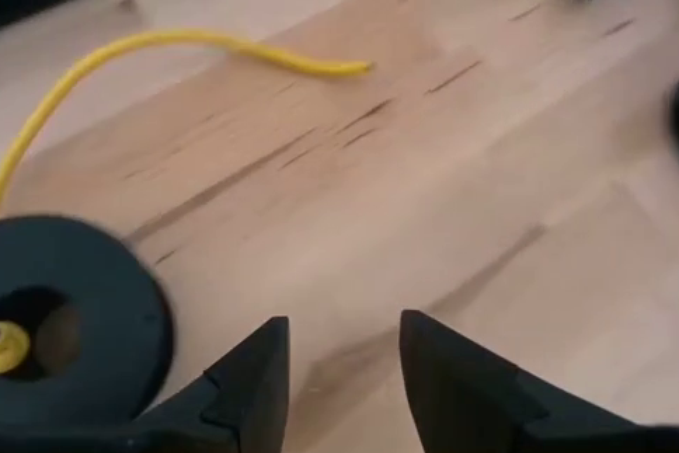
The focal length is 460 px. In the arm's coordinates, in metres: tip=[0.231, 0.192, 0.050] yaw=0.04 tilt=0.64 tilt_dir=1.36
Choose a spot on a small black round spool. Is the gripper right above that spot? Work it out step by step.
Small black round spool: at (32, 264)
Spot straight below the gripper: (303, 349)
Gap right in the image ≈ -0.079 m
Gap up in the image ≈ 0.020 m
Image right, in the arm's axes = (cos(yaw), sin(yaw)) = (cos(0.04), sin(0.04)) = (0.999, 0.040)
Image up, in the arm's axes = (-sin(yaw), cos(yaw)) = (-0.040, 0.999)
Move = gap right × image right + gap up × image up = -0.079 × (0.999, 0.040) + 0.020 × (-0.040, 0.999) = (-0.080, 0.017) m
New position = tip + move = (0.231, 0.192) + (-0.080, 0.017) = (0.151, 0.209) m
Distance to move = √((-0.080)² + 0.017²) = 0.082 m
Lined up (within 0.02 m)? 0.082 ≥ 0.02, so no
